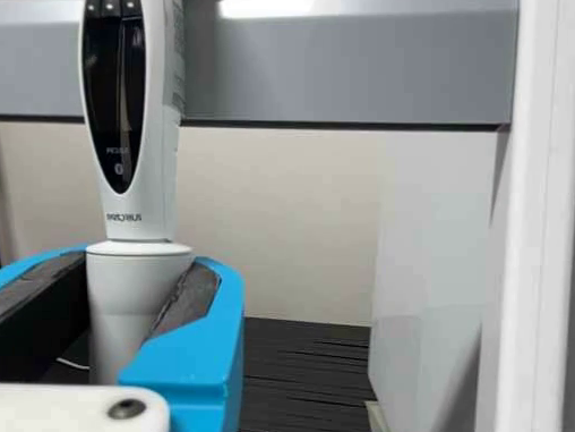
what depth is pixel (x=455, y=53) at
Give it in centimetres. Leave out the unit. 17.2
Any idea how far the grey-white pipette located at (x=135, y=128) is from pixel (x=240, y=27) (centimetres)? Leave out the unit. 8.1
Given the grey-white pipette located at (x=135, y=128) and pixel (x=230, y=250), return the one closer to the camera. grey-white pipette located at (x=135, y=128)
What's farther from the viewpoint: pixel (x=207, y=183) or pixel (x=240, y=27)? pixel (x=207, y=183)
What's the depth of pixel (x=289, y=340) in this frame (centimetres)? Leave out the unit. 67.9
